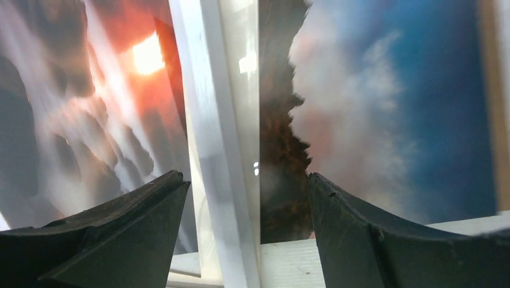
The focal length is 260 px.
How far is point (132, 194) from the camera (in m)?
0.104
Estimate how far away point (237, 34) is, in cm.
15.3
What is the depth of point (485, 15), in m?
0.124
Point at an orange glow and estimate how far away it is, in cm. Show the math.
Pixel: (147, 55)
Edge pixels: (143, 40), (151, 73)
Span in pixels = √((151 − 143)² + (73 − 40)²) = 34 px
Actual span ≈ 2.1 cm
Depth = focal length × actual span / span in pixels = 260 × 2.1 / 34 = 16.1 cm
